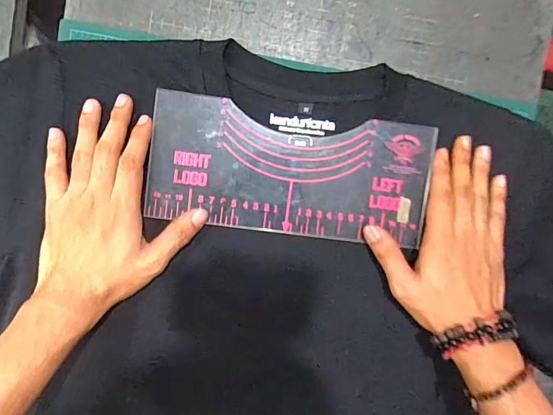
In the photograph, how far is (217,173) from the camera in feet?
1.14

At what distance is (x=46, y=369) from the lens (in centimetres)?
28.6

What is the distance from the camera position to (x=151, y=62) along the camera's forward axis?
338mm

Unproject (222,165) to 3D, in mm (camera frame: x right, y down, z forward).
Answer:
(-49, -38, 347)

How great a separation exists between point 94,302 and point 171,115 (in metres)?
0.17

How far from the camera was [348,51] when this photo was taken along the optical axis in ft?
1.18

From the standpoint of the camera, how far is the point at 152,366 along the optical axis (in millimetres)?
369

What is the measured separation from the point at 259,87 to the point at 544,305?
35.7 centimetres

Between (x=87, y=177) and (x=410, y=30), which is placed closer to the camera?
(x=87, y=177)

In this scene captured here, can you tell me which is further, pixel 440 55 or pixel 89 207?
pixel 440 55

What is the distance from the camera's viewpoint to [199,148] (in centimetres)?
34.7

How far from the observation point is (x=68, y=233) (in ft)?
1.03

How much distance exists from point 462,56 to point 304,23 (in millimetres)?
155

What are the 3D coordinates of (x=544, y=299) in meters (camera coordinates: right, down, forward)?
(0.271, 0.093, 0.389)

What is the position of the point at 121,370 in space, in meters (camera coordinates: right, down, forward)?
(-0.147, 0.154, 0.364)

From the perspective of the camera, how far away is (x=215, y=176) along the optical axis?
0.35 meters

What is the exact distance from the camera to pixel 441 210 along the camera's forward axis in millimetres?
343

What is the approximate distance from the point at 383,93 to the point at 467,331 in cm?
22.1

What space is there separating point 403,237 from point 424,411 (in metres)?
0.18

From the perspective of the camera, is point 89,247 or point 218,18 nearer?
point 89,247

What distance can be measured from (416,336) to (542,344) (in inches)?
5.16
